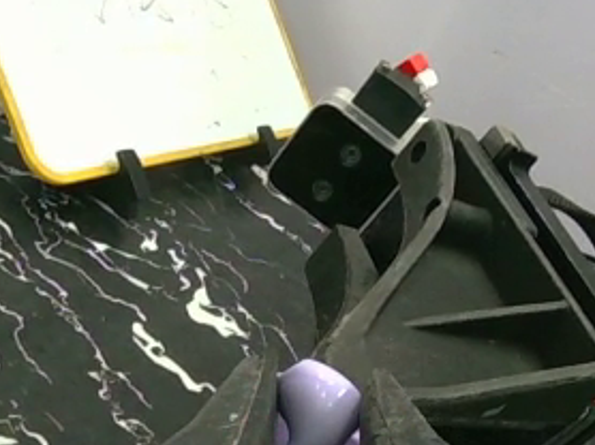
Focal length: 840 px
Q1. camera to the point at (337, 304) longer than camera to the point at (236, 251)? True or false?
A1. False

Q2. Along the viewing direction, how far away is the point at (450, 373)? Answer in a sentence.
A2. The distance between the lens and the point at (450, 373) is 7.5 inches.

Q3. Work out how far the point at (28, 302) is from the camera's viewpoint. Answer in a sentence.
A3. From the viewpoint of this photo, the point at (28, 302) is 16.6 inches away.

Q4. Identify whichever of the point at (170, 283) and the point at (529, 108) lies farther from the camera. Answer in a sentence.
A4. When the point at (170, 283) and the point at (529, 108) are compared by camera distance, the farther is the point at (529, 108).

